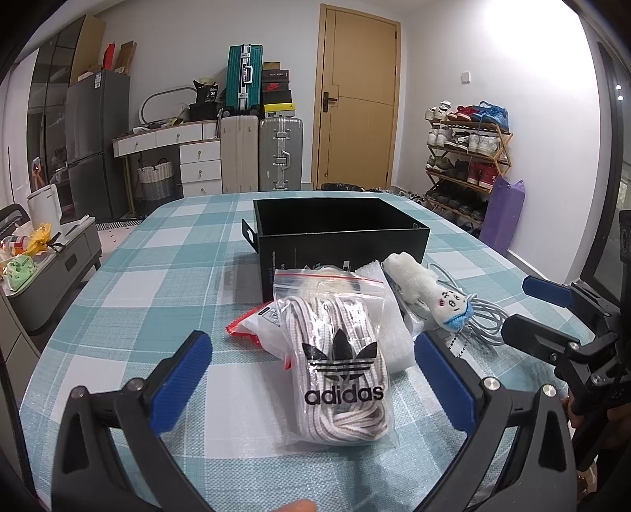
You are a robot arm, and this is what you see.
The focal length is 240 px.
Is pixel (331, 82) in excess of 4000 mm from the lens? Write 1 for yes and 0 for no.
0
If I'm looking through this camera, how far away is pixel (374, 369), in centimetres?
Roughly 12.9 cm
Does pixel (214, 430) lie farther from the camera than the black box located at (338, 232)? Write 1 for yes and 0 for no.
0
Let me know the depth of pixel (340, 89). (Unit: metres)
Roughly 1.969 m
